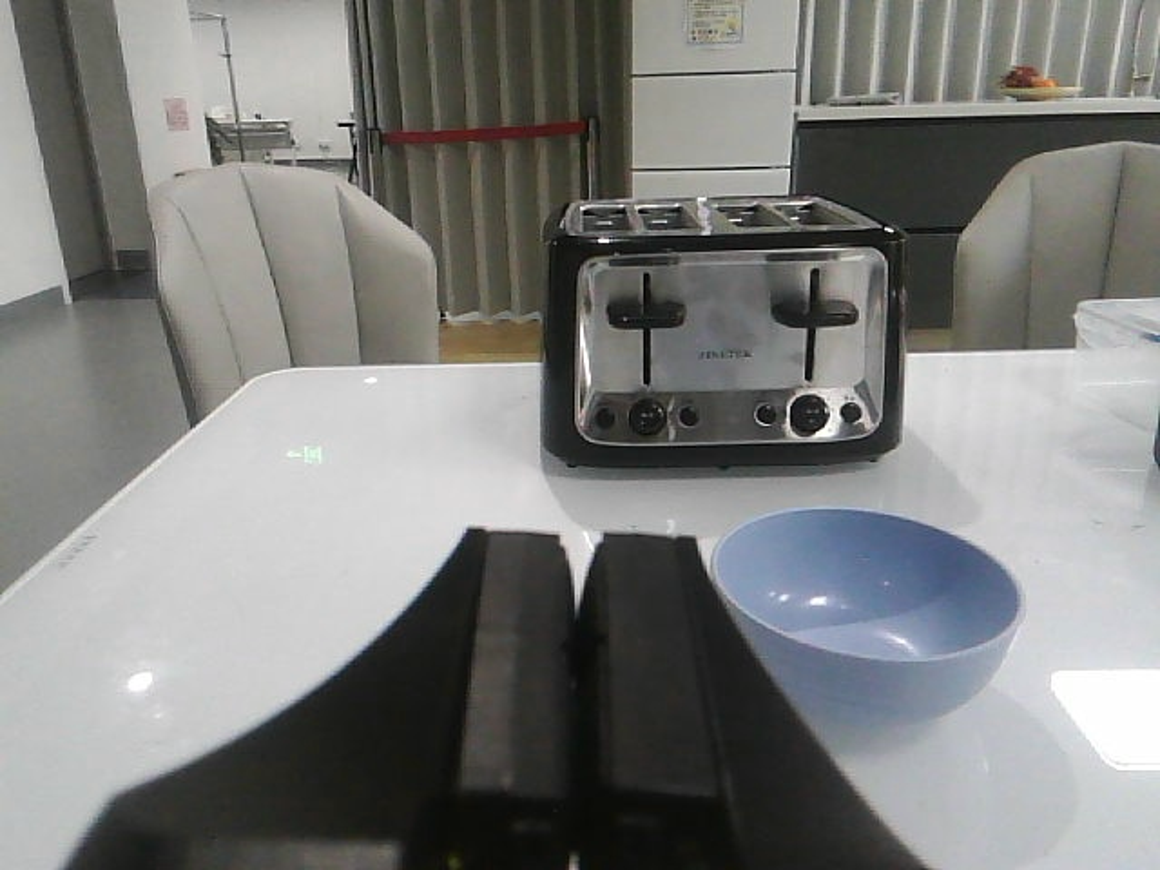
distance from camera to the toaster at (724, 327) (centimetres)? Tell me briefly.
The toaster at (724, 327) is at a depth of 62.9 centimetres.

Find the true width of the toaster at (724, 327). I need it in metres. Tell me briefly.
The toaster at (724, 327) is roughly 0.254 metres across.

